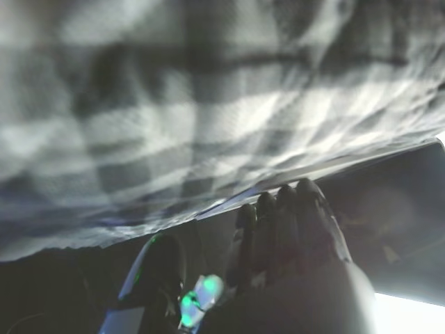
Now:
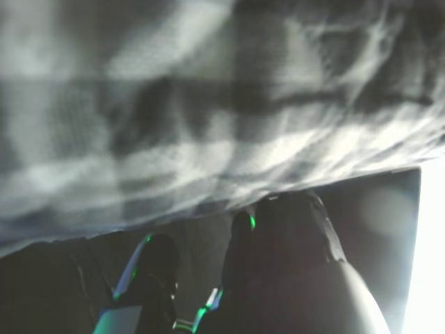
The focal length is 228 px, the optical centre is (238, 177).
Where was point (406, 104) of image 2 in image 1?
[376, 65]
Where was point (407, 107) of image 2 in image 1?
[377, 68]
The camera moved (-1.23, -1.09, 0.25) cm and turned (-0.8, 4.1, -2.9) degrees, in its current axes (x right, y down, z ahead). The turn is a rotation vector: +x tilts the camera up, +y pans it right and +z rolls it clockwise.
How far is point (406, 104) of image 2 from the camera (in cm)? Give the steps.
In image 1: (376, 65)
Lens distortion: small
Without the rotation = (376, 65) rotated by (0.8, -4.1, 2.9) degrees = (361, 72)
Parallax in x = 361 - 406 = -45 px
Pixels from centre = 361 - 238 = 123 px
Depth = (focal length * move right - pixels from centre * move ahead) / parallax = (228 * (-1.23) - 123 * 0.25) / (-45) = (-280.44 - 30.75) / (-45) = -311.19 / (-45) = 6.9 cm
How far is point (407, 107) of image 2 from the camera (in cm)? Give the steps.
In image 1: (377, 68)
Lens distortion: small
Without the rotation = (377, 68) rotated by (0.8, -4.1, 2.9) degrees = (361, 75)
Parallax in x = 361 - 407 = -46 px
Pixels from centre = 361 - 238 = 123 px
Depth = (focal length * move right - pixels from centre * move ahead) / parallax = (228 * (-1.23) - 123 * 0.25) / (-46) = (-280.44 - 30.75) / (-46) = -311.19 / (-46) = 6.8 cm
